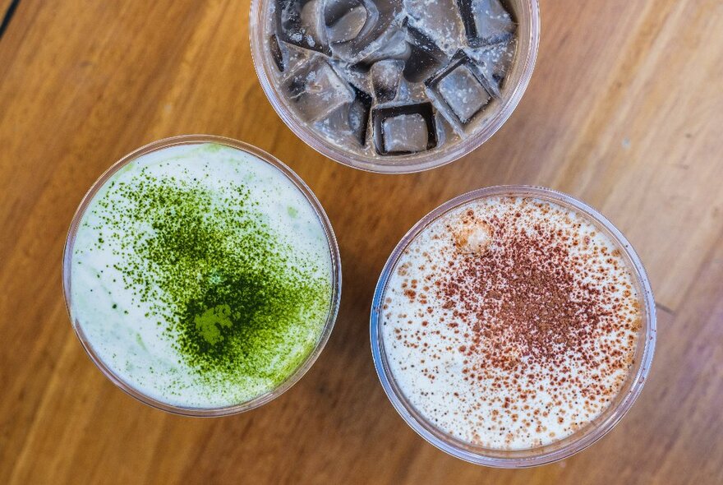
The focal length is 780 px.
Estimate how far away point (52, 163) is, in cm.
28.7
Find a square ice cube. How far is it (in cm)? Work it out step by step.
Position in the image: (317, 90)
Endpoints: (286, 84), (353, 97)
Size in pixels = √((353 − 286)² + (97 − 84)²) = 68 px
True size ≈ 2.3 cm
Depth = focal length × true size ÷ size in pixels = 780 × 2.3 ÷ 68 = 26.4 cm
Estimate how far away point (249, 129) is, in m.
0.28
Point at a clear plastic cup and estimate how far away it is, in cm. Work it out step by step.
Position in the image: (582, 432)
Endpoints: (407, 422), (642, 267)
Size in pixels = √((642 − 407)² + (422 − 267)²) = 282 px
True size ≈ 9.7 cm
Depth = focal length × true size ÷ size in pixels = 780 × 9.7 ÷ 282 = 26.8 cm
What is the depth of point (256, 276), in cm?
26.2
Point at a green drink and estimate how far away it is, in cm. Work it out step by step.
Position in the image: (201, 275)
Endpoints: (110, 172), (295, 379)
Size in pixels = √((295 − 110)² + (379 − 172)²) = 278 px
True size ≈ 9.5 cm
Depth = focal length × true size ÷ size in pixels = 780 × 9.5 ÷ 278 = 26.7 cm
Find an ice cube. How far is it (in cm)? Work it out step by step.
Position in the image: (460, 90)
Endpoints: (454, 54), (462, 128)
Size in pixels = √((462 − 454)² + (128 − 54)²) = 74 px
True size ≈ 2.5 cm
Depth = focal length × true size ÷ size in pixels = 780 × 2.5 ÷ 74 = 26.4 cm
